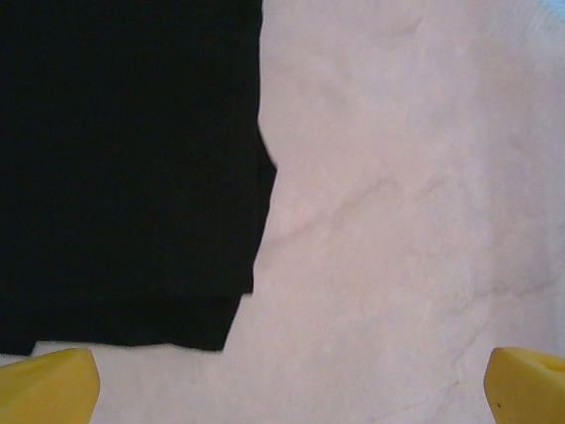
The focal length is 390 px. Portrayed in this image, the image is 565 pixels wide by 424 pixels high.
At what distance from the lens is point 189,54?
22.2 cm

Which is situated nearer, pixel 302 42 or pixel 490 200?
pixel 302 42

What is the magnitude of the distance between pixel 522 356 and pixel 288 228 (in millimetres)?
182

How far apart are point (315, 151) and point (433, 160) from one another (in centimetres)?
12.2

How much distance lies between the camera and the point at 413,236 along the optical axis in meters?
0.313

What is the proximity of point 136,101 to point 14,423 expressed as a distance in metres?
0.170

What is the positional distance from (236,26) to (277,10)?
0.140ft

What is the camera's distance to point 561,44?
1.516 ft

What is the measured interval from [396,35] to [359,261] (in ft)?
0.624

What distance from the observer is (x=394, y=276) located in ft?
0.982

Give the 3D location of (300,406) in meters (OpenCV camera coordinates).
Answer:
(0.012, 0.128, 0.249)

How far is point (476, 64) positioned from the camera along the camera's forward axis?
1.227ft

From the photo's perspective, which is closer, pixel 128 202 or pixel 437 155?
pixel 128 202

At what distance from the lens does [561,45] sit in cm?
46.2

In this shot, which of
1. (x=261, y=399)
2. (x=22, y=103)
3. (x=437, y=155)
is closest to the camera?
(x=22, y=103)

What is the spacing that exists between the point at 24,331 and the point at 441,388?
302 mm

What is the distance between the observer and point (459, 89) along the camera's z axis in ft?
1.174

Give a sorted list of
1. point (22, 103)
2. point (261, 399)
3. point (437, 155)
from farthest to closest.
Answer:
point (437, 155) → point (261, 399) → point (22, 103)

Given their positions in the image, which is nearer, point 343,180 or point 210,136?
point 210,136

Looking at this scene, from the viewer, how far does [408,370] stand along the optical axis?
0.981 ft

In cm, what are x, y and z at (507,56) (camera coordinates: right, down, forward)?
(23.5, -16.2, 40.2)

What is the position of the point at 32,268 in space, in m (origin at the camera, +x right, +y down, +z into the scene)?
(-0.114, 0.026, 0.176)

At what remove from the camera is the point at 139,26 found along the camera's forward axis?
0.209 meters
